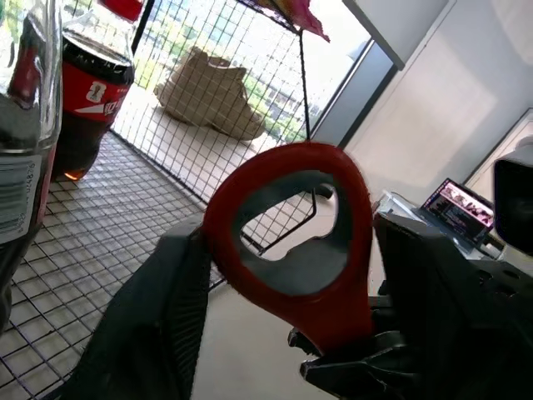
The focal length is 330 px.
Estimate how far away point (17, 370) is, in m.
0.144
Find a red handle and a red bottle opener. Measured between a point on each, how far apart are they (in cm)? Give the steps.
Red handle: pixel (331, 316), depth ≈ 9.2 cm
Red bottle opener: pixel (313, 287), depth ≈ 9.0 cm
Gap in the image plane ≈ 1.0 cm
Depth gap = 9.2 − 9.0 = 0.2 cm
Straight-line distance = √(gap in the image plane² + depth gap²) = √(1.0² + 0.2²) = 1.0 cm
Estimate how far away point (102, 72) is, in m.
0.227
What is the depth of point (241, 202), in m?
0.082
